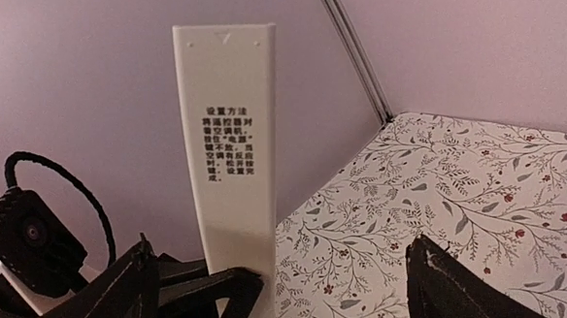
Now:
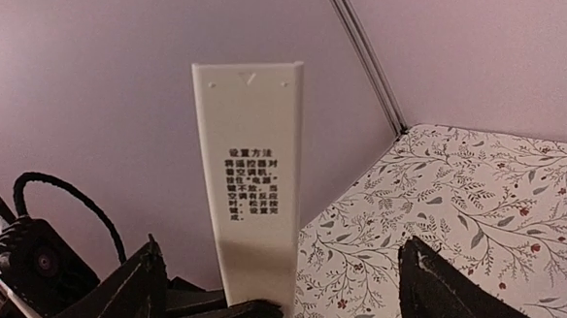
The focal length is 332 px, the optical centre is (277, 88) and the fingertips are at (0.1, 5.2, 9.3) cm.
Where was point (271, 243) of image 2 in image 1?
[248, 206]
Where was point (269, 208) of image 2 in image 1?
[245, 169]
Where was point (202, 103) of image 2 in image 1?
[181, 62]
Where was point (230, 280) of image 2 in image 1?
[211, 249]
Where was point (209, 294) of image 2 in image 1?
[191, 264]
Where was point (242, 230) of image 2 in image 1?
[220, 192]
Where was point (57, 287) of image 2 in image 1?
[45, 257]
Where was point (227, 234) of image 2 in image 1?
[206, 196]
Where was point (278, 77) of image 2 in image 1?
[251, 36]
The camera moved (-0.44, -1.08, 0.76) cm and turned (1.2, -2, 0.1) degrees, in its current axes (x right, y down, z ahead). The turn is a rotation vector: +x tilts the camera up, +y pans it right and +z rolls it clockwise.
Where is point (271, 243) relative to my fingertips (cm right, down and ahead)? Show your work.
Match in image 1: (248, 206)
Lens distortion: too large to triangulate
Depth ≈ 10.3 cm
Right of the camera ≈ -0.2 cm
Down from the camera ≈ 5.2 cm
From the fingertips = (right, down, depth) - fingertips = (-0.2, 5.2, 10.3) - (0.1, 5.2, 9.3) = (-0.3, 0.0, 1.0) cm
Would closing now pinch that exact spot? maybe
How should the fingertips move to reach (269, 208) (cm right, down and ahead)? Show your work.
Match in image 1: (245, 169)
Lens distortion: too large to triangulate
Depth ≈ 9.8 cm
Right of the camera ≈ -0.2 cm
Down from the camera ≈ 3.7 cm
From the fingertips = (right, down, depth) - fingertips = (-0.2, 3.7, 9.8) - (0.1, 5.2, 9.3) = (-0.3, -1.5, 0.5) cm
Would closing now pinch that exact spot? maybe
